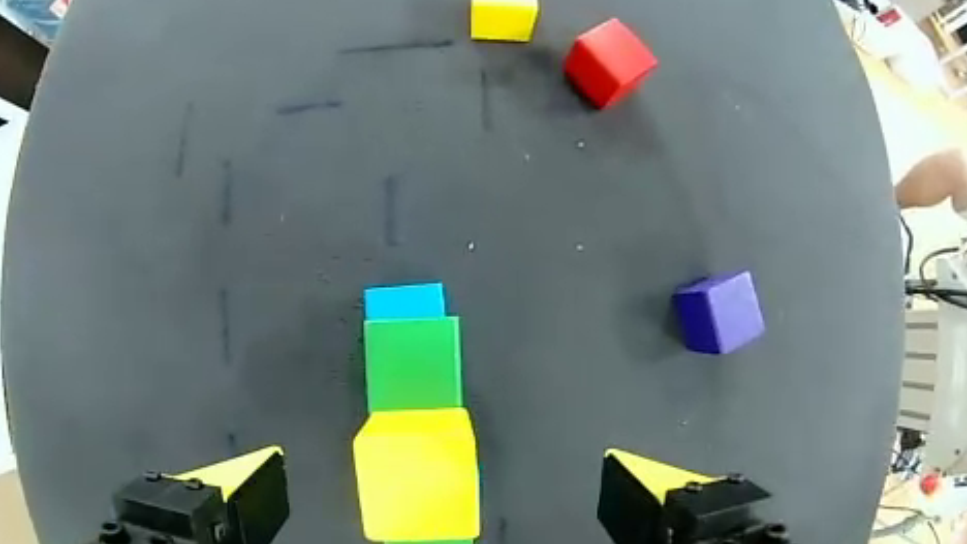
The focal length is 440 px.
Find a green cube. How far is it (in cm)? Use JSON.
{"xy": [414, 354], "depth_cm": 13.3}
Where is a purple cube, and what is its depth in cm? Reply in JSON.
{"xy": [718, 309], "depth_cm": 16.1}
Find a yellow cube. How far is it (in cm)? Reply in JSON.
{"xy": [507, 7], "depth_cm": 16.9}
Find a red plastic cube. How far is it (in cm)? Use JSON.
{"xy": [608, 65], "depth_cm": 16.5}
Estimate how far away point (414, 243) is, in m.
0.194
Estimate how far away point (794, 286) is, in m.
0.191
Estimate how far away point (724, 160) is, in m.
0.194
